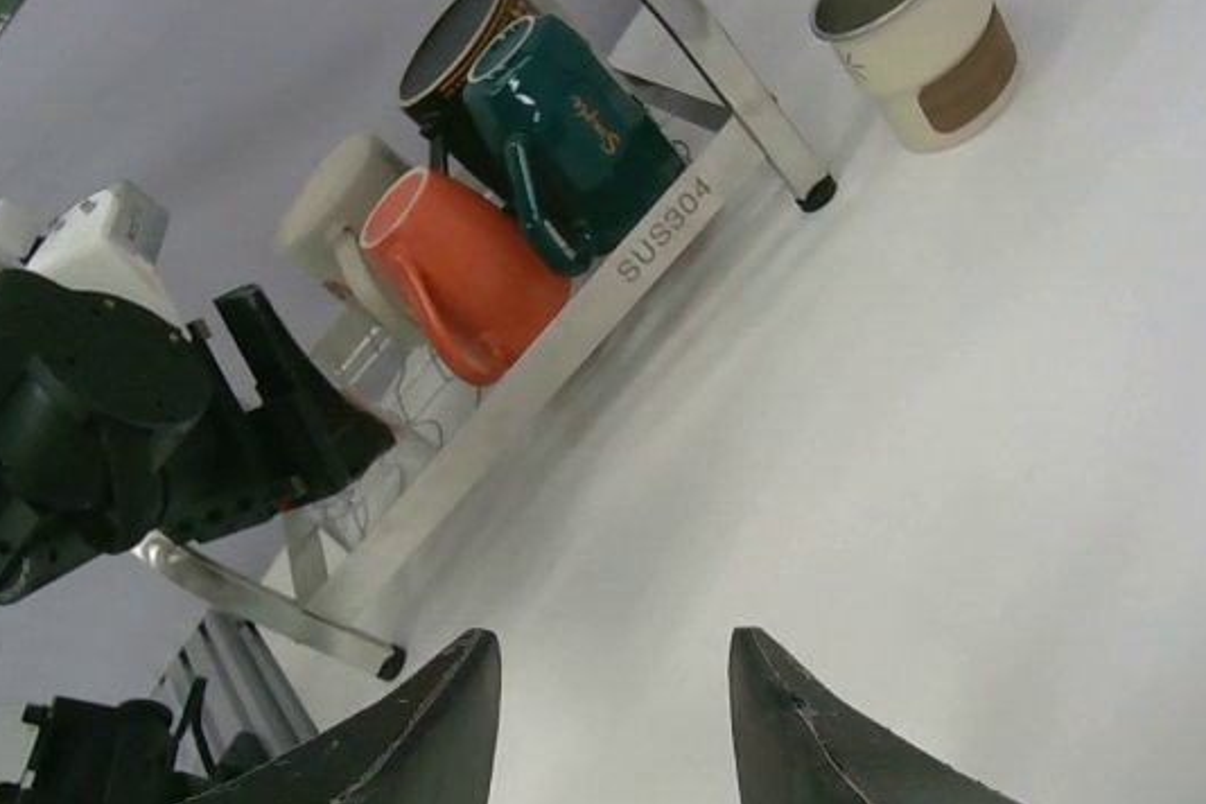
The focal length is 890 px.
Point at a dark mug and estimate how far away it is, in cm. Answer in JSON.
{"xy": [432, 89], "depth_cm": 51.1}
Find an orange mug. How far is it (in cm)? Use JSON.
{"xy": [482, 292], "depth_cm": 48.8}
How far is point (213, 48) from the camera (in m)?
0.666
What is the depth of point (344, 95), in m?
0.724
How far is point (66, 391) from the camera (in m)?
0.273
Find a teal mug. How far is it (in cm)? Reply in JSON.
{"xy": [592, 163], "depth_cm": 46.9}
